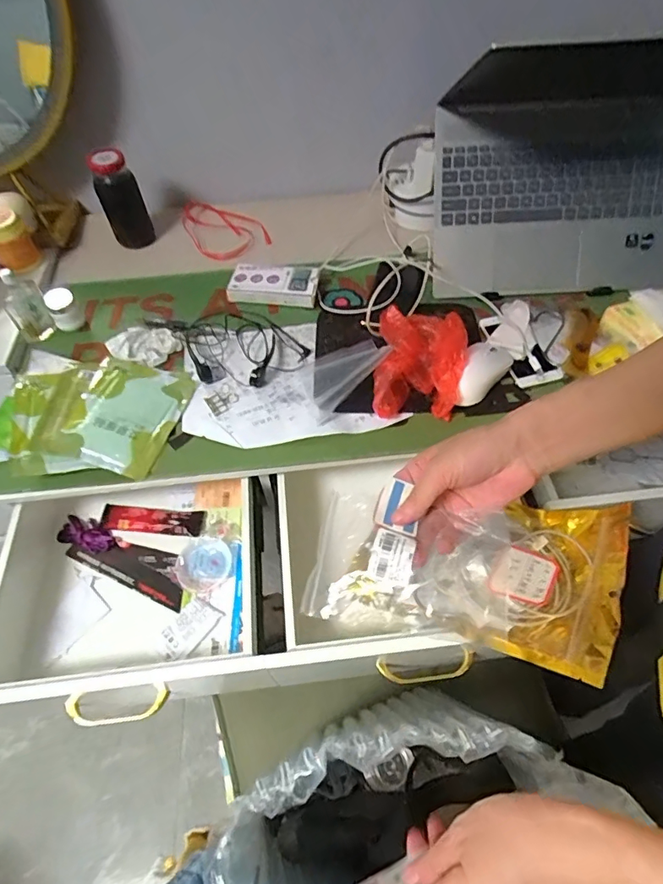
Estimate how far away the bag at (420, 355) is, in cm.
62.1
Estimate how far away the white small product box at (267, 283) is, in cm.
75.4
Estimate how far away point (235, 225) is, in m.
0.862
